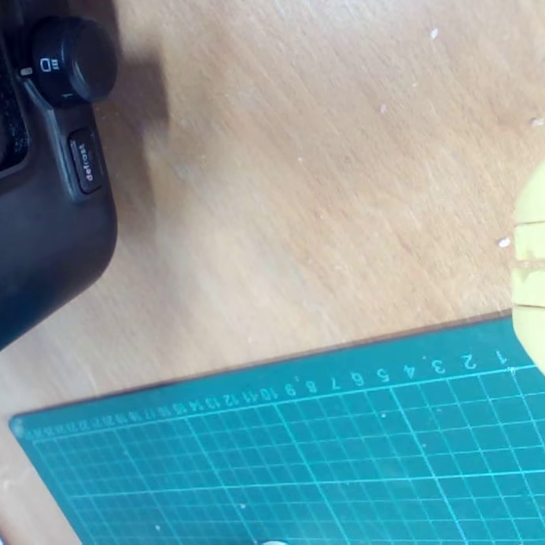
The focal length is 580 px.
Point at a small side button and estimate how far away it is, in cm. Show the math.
Position in the image: (84, 149)
Edge pixels: (79, 131), (95, 191)
Apparent size = sqrt((95 - 79)^2 + (191 - 131)^2) = 62 px
True size: about 3.0 cm
Depth = focal length * true size / apparent size = 580 * 3.0 / 62 = 28.1 cm
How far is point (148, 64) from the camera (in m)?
0.310
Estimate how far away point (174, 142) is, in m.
0.321
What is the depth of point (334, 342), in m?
0.322
